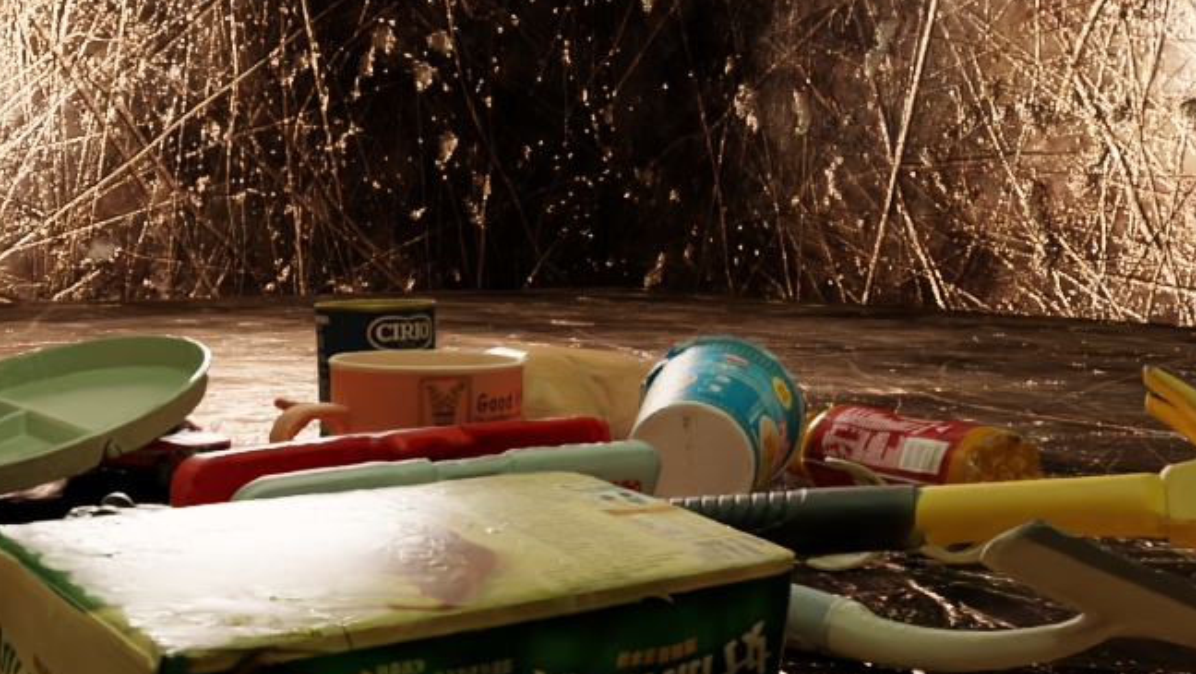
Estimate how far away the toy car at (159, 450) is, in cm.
105.1
